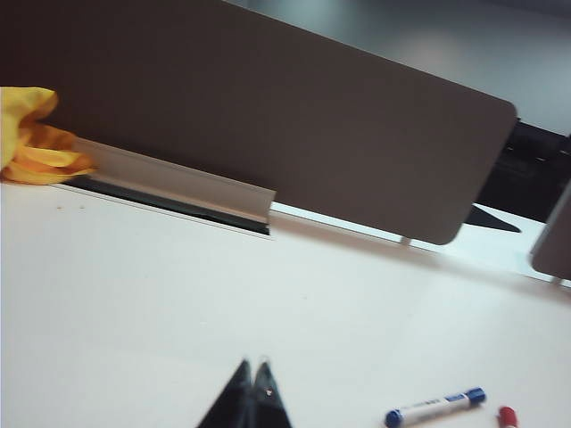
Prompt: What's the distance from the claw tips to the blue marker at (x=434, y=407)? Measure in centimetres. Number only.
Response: 38.0

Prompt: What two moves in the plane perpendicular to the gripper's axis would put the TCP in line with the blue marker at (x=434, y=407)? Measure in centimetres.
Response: right: 14.9, then down: 28.7

